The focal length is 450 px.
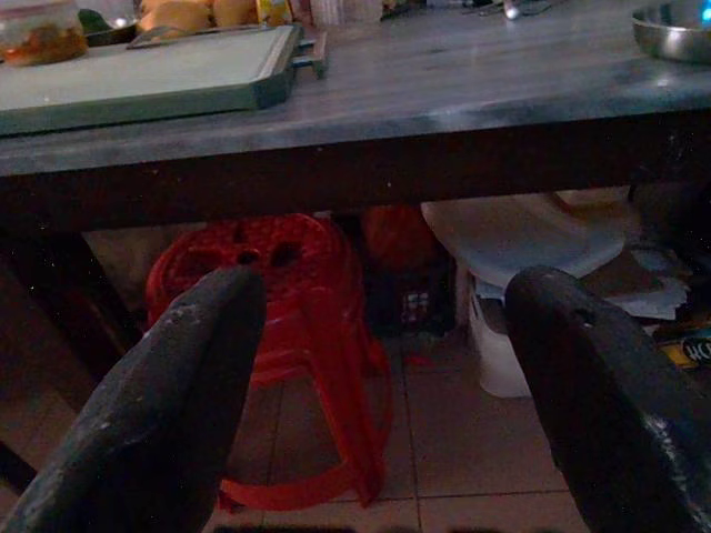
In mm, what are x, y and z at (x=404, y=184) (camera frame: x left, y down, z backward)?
(-38, -69, -386)

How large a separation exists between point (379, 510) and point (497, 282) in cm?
45.6

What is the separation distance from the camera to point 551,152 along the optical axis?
0.366 meters

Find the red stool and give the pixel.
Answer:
(288, 322)

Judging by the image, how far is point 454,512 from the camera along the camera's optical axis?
78.6cm

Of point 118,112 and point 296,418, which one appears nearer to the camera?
point 118,112

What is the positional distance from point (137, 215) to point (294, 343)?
9.51 inches

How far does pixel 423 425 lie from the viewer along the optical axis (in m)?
0.898

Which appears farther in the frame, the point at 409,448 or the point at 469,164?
the point at 409,448

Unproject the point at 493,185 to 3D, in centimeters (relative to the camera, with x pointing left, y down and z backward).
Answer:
(-11.6, -6.9, -39.2)

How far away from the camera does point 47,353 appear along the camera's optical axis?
21.13 inches

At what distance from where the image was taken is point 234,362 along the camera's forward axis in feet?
0.261

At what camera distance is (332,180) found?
1.246ft

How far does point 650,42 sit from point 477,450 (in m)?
0.723

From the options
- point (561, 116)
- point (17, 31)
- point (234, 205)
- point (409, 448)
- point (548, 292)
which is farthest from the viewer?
point (409, 448)

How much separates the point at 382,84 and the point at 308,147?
0.102 meters

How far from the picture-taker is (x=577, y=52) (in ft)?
1.406

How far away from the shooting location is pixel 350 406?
26.06 inches
